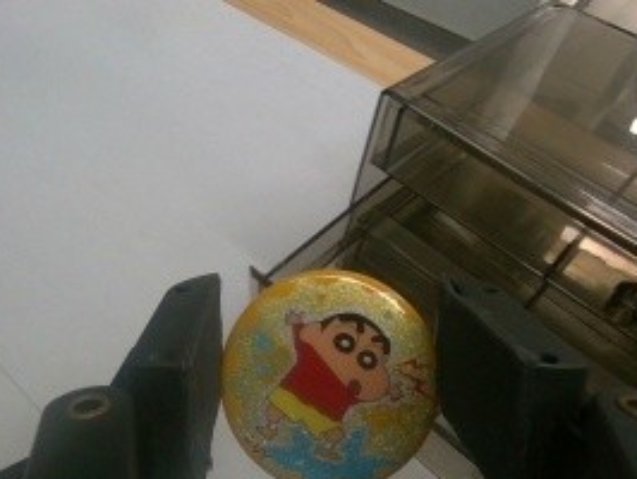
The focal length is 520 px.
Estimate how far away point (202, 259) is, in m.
0.260
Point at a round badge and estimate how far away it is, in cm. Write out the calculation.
Position in the image: (329, 386)
Opposite edges: (223, 380), (432, 380)
Span in the image = 432 − 223 = 209 px
Physical span ≈ 3.4 cm
Depth = focal length × physical span / span in the image = 520 × 3.4 / 209 = 8.5 cm
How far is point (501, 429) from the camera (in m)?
0.075
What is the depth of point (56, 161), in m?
0.292
